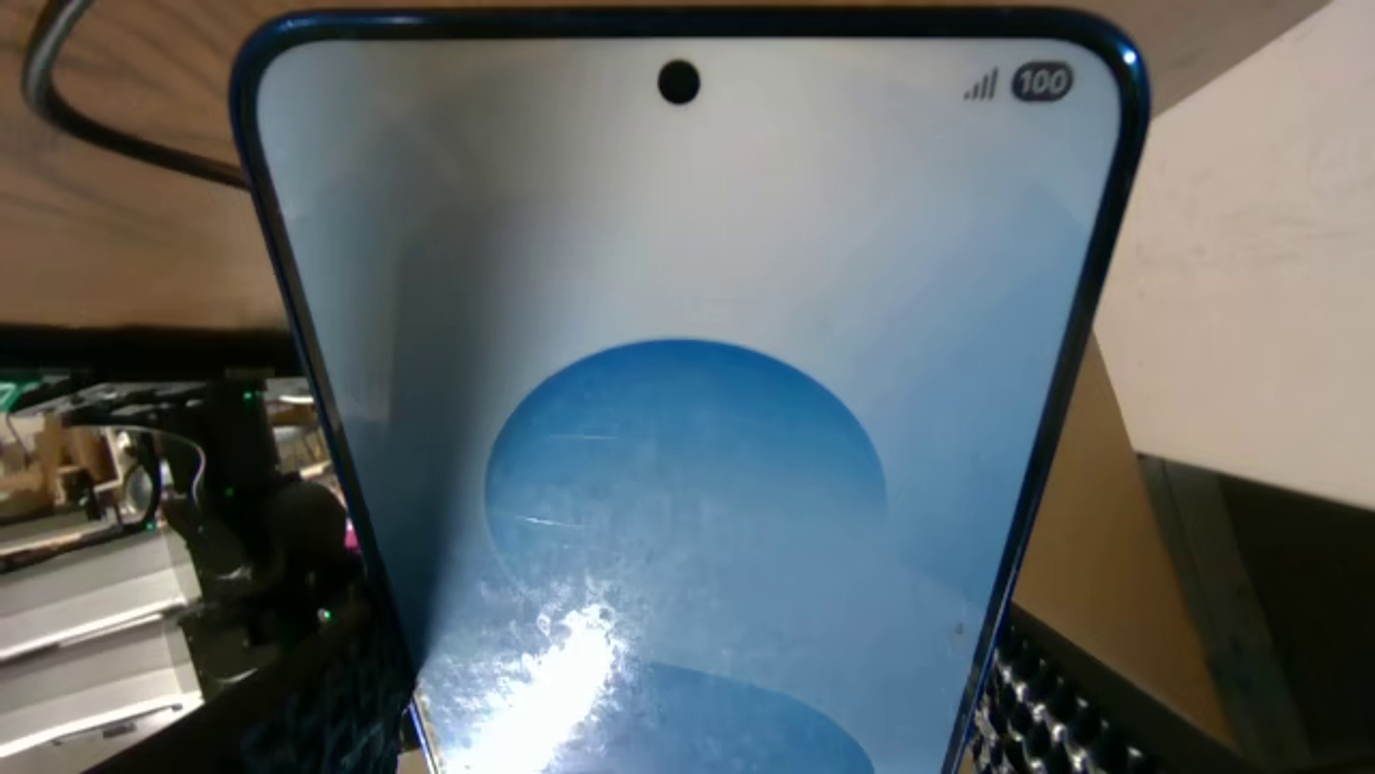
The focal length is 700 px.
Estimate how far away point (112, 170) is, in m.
0.219
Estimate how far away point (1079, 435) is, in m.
0.907
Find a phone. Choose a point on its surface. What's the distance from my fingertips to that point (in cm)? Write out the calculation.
Where the fingertips would meet: pixel (685, 635), depth ≈ 9.5 cm
Phone: pixel (695, 246), depth ≈ 6.6 cm
Forward = object depth − fingertip depth = 6.6 − 9.5 = -2.9 cm
Right of the fingertips ≈ 0.1 cm
Down from the fingertips ≈ -4.7 cm
Total distance = √(forward² + right² + down²) = √((-2.9)² + 0.1² + (-4.7)²) = 5.5 cm
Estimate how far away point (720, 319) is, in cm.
6.9
